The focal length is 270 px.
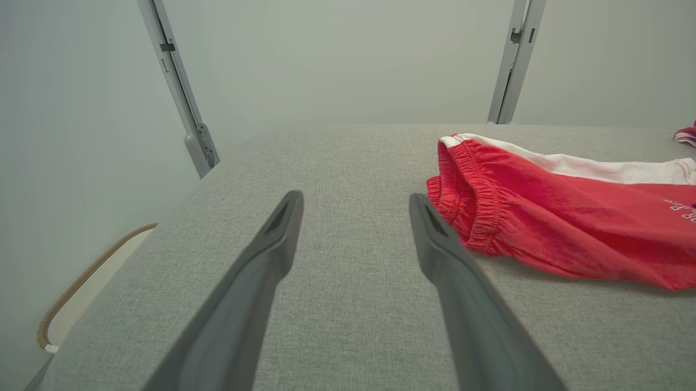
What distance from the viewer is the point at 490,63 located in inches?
29.25

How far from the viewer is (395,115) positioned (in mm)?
852

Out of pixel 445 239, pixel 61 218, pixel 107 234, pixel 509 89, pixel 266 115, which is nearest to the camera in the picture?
pixel 445 239

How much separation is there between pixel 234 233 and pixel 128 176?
51.1 cm

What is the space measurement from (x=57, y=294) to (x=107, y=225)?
0.503ft

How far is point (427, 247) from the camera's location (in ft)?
0.28

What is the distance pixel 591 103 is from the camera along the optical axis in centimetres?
76.4

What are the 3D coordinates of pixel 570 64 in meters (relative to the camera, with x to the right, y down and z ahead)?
(0.618, -0.341, 0.715)

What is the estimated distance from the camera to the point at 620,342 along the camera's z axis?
17.7 cm

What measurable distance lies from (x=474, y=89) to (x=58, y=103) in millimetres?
974

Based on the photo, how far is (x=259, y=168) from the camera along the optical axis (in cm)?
39.4

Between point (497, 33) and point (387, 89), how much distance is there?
324 mm

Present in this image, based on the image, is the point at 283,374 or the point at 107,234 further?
the point at 107,234

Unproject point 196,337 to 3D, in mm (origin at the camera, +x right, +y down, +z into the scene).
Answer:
(-32, 32, 54)

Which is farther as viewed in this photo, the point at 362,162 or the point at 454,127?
the point at 454,127

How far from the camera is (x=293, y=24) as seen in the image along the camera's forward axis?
0.73 metres

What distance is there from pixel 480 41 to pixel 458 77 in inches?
4.15

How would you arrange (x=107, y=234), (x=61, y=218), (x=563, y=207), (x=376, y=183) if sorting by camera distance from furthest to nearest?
1. (x=107, y=234)
2. (x=61, y=218)
3. (x=376, y=183)
4. (x=563, y=207)

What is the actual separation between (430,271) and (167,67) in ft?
2.99

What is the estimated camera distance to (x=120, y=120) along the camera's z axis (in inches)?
23.13

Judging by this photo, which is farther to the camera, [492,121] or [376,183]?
[492,121]

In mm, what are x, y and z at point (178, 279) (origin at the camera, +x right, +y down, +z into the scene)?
(-157, 86, 242)

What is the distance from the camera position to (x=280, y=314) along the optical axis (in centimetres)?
21.1
